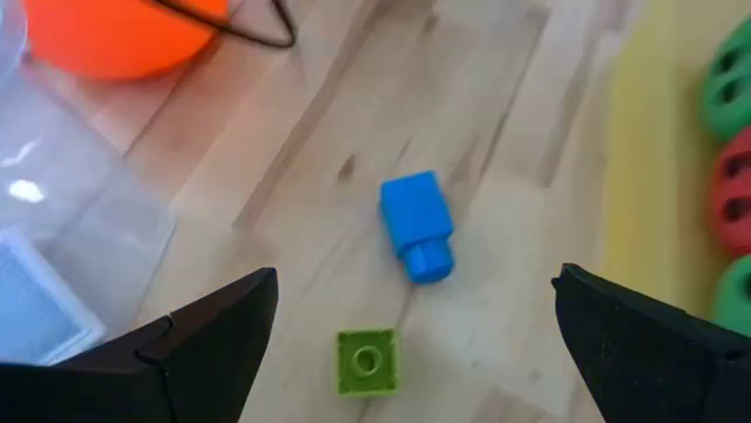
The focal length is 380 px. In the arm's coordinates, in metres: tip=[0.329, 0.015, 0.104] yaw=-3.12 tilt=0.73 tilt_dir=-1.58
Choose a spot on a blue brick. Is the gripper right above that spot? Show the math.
Blue brick: pixel (417, 227)
Where the gripper would land: (391, 324)
Gap right in the picture ≈ 0.013 m
Gap up in the picture ≈ 0.048 m
Picture right, in the arm's axes = (cos(yaw), sin(yaw)) = (cos(-3.12), sin(-3.12)) = (-1.000, -0.022)
Picture up, in the arm's axes = (-sin(yaw), cos(yaw)) = (0.022, -1.000)
Move = gap right × picture right + gap up × picture up = 0.013 × (-1.000, -0.022) + 0.048 × (0.022, -1.000) = (-0.012, -0.048) m
Target = tip + move = (0.329, 0.015) + (-0.012, -0.048) = (0.317, -0.033) m
Distance to move = √((-0.012)² + (-0.048)²) = 0.049 m
Lined up (within 0.02 m)? 0.049 ≥ 0.02, so no
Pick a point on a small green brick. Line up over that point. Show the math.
Small green brick: pixel (367, 361)
Where the gripper would land: (391, 324)
Gap right in the picture ≈ -0.013 m
Gap up in the picture ≈ -0.020 m
Picture right, in the arm's axes = (cos(yaw), sin(yaw)) = (cos(-3.12), sin(-3.12)) = (-1.000, -0.022)
Picture up, in the arm's axes = (-sin(yaw), cos(yaw)) = (0.022, -1.000)
Move = gap right × picture right + gap up × picture up = -0.013 × (-1.000, -0.022) + (-0.020) × (0.022, -1.000) = (0.013, 0.020) m
Target = tip + move = (0.329, 0.015) + (0.013, 0.020) = (0.342, 0.035) m
Distance to move = √(0.013² + 0.020²) = 0.024 m
Lined up already (within 0.02 m)? 0.024 ≥ 0.02, so no
